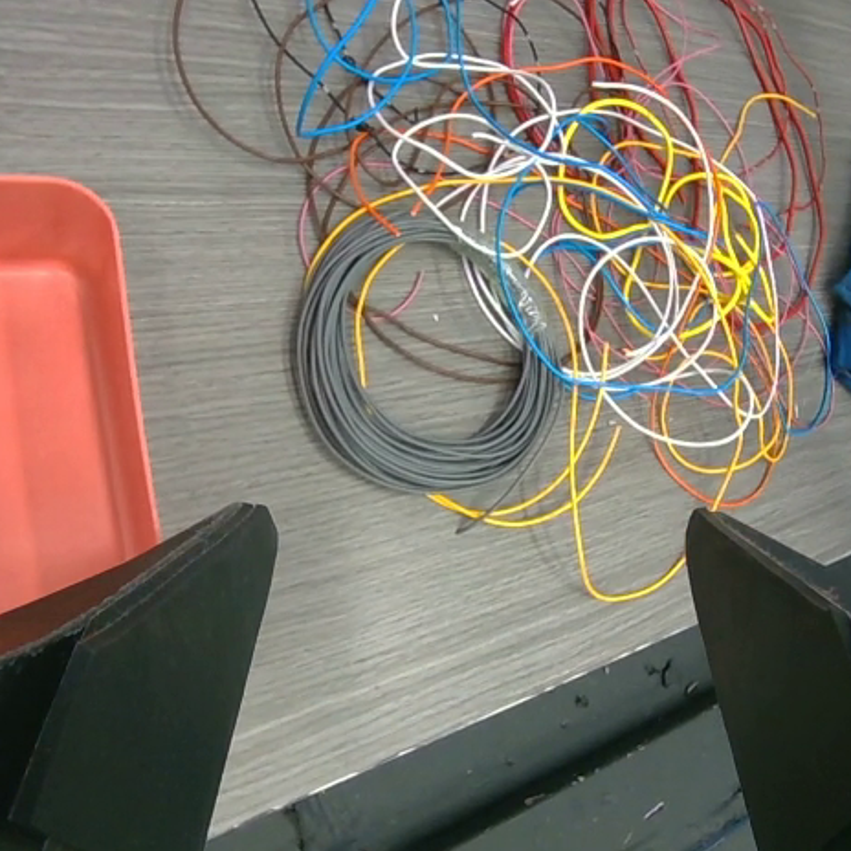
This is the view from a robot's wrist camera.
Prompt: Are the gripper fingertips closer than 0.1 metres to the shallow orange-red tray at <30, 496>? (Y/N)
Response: N

